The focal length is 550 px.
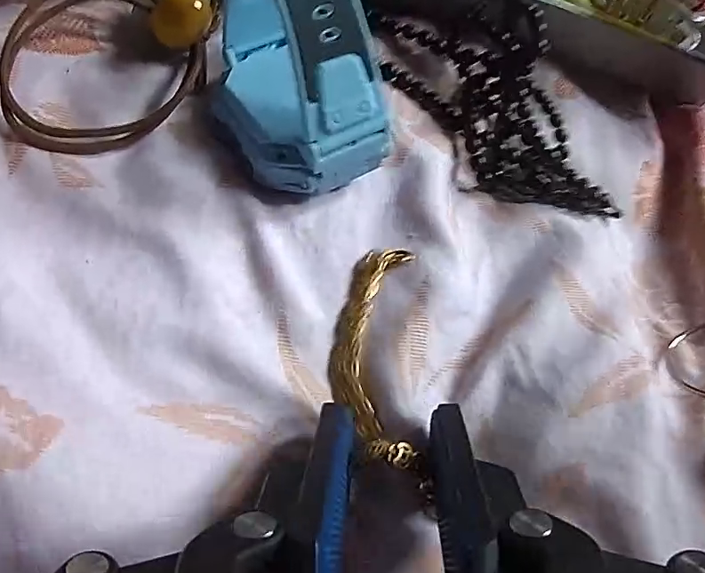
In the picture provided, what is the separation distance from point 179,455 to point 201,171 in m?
0.074

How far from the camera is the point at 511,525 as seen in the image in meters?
0.076

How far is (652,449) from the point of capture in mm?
110

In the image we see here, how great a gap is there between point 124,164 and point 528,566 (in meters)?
0.129

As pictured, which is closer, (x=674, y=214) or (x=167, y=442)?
(x=167, y=442)

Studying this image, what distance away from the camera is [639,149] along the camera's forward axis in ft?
0.716

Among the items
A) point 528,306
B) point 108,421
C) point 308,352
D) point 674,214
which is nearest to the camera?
point 108,421

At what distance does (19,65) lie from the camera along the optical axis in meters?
0.127

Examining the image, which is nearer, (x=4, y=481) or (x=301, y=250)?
(x=4, y=481)

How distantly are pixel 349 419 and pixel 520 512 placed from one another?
0.046 m

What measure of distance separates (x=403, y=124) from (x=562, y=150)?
0.212 ft

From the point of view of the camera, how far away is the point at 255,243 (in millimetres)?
136

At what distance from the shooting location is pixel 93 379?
103 mm

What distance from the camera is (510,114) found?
0.595 feet

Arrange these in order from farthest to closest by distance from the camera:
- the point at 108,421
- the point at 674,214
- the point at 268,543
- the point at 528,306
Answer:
the point at 674,214, the point at 528,306, the point at 108,421, the point at 268,543

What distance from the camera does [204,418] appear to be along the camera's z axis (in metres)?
0.111

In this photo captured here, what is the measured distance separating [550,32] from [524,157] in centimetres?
6.3

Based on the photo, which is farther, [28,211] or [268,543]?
[28,211]

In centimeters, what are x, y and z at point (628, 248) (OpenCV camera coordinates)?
(10.5, -1.5, 18.9)

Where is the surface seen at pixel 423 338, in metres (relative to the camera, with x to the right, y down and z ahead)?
(0.018, 0.013, 0.138)

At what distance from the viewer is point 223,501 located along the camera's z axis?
0.101 metres

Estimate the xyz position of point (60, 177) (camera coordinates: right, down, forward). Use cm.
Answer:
(-7.5, -2.8, 12.4)

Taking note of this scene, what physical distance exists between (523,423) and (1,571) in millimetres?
117
